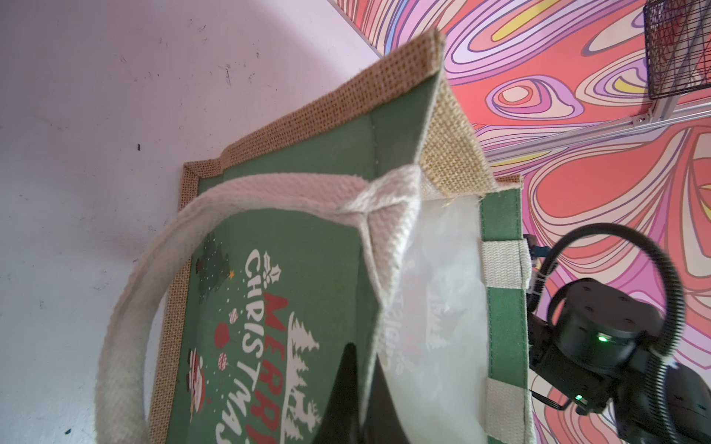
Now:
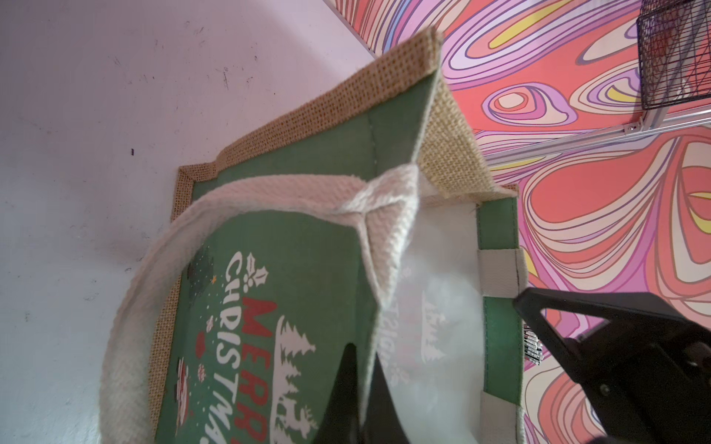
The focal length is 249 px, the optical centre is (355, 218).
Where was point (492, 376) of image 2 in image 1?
[497, 363]
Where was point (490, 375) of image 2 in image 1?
[494, 362]
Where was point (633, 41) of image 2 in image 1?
[640, 30]
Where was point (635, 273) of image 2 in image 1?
[644, 268]
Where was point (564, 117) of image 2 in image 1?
[570, 109]
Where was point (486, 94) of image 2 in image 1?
[489, 88]
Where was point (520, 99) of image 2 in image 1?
[524, 92]
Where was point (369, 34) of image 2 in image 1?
[371, 30]
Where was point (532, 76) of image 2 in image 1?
[536, 68]
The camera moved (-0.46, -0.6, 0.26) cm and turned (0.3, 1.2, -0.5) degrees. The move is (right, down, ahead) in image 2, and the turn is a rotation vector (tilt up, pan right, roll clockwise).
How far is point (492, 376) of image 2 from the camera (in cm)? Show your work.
Match in image 1: (497, 363)
Lens distortion: small, but non-square pixels can throw off triangulation
Depth ≈ 22.9 cm
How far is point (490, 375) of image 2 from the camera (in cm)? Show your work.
Match in image 1: (494, 362)
Lens distortion: small, but non-square pixels can throw off triangulation
Depth ≈ 23.0 cm
